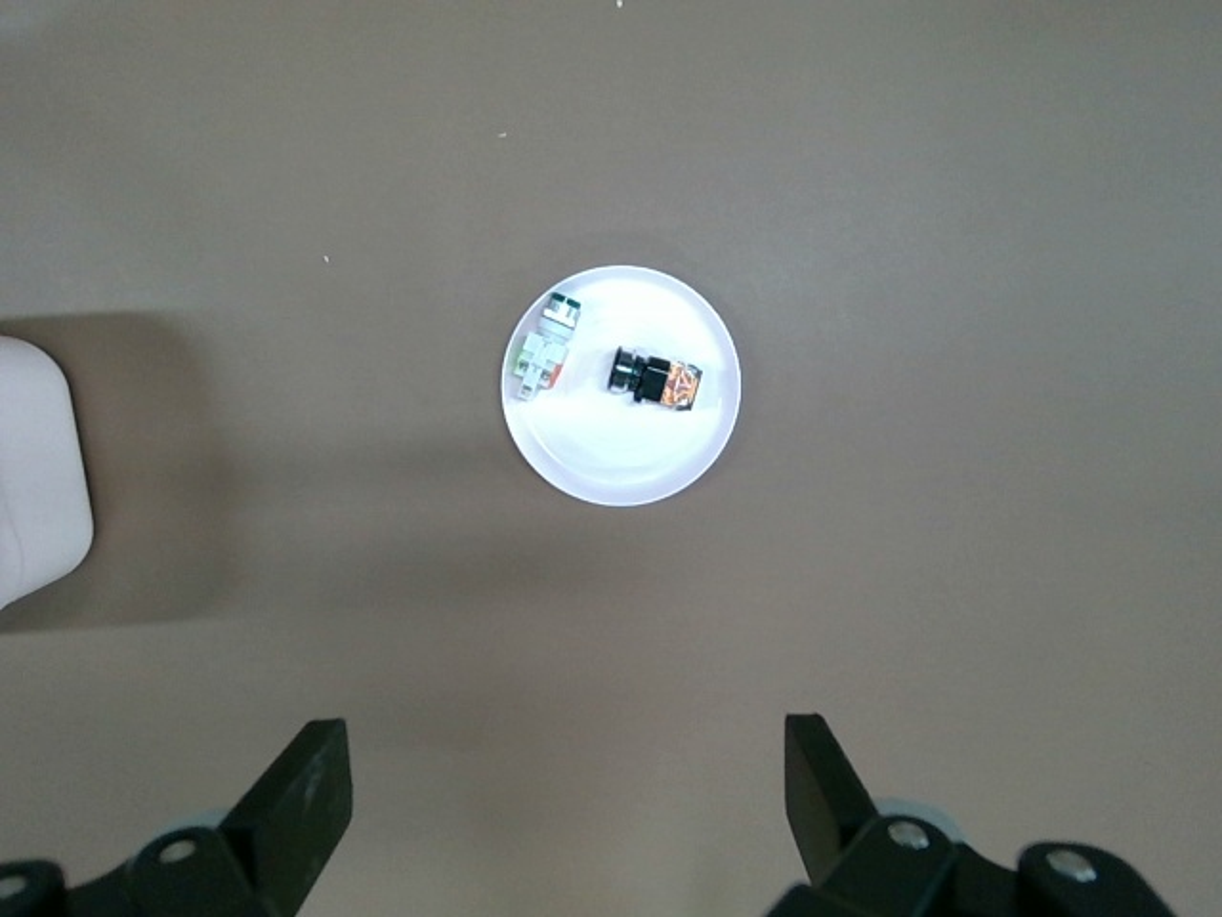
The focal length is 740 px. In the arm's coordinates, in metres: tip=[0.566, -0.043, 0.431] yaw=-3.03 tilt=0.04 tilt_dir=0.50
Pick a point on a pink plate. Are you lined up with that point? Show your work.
Pink plate: at (619, 478)
Where the gripper would land: (618, 464)
Gap right in the picture: about 0.001 m
Gap up in the picture: about -0.011 m
Picture right, in the arm's axes = (cos(yaw), sin(yaw)) = (cos(-3.03), sin(-3.03)) = (-0.994, -0.111)
Picture up, in the arm's axes = (-sin(yaw), cos(yaw)) = (0.111, -0.994)
Move = gap right * picture right + gap up * picture up = 0.001 * (-0.994, -0.111) + (-0.011) * (0.111, -0.994) = (-0.002, 0.011) m
Goal = tip + move = (0.566, -0.043) + (-0.002, 0.011) = (0.564, -0.032) m
Distance to move = sqrt((-0.002)^2 + 0.011^2) = 0.011 m
Lined up (within 0.02 m)? 0.011 < 0.02, so yes
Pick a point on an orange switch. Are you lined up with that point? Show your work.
Orange switch: at (652, 379)
Where the gripper would land: (618, 464)
Gap right in the picture: about 0.027 m
Gap up in the picture: about 0.068 m
Picture right, in the arm's axes = (cos(yaw), sin(yaw)) = (cos(-3.03), sin(-3.03)) = (-0.994, -0.111)
Picture up, in the arm's axes = (-sin(yaw), cos(yaw)) = (0.111, -0.994)
Move = gap right * picture right + gap up * picture up = 0.027 * (-0.994, -0.111) + 0.068 * (0.111, -0.994) = (-0.019, -0.071) m
Goal = tip + move = (0.566, -0.043) + (-0.019, -0.071) = (0.547, -0.114) m
Distance to move = sqrt((-0.019)^2 + (-0.071)^2) = 0.073 m
Lined up (within 0.02 m)? 0.073 >= 0.02, so no
